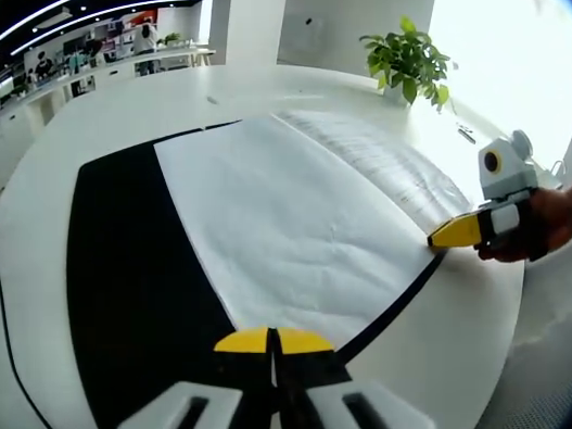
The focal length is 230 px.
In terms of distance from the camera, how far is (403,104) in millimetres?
719

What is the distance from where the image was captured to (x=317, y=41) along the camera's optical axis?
96.88 inches

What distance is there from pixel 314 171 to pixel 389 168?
0.351 ft

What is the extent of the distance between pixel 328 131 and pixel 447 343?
296 millimetres

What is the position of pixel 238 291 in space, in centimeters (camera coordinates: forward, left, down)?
(13.3, 2.9, 4.8)

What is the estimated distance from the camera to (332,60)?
247.1 centimetres

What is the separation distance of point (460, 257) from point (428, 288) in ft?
0.249

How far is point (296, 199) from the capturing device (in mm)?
202

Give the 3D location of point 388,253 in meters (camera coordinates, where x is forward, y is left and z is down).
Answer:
(0.170, -0.083, 0.031)

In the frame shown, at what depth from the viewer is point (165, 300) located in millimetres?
120

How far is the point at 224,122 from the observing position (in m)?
0.320

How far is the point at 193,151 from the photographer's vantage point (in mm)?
243

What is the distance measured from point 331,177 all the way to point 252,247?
0.119 meters

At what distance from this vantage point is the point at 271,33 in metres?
2.214

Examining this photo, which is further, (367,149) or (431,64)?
(431,64)

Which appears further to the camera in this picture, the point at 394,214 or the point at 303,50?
the point at 303,50

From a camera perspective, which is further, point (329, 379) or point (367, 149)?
point (367, 149)

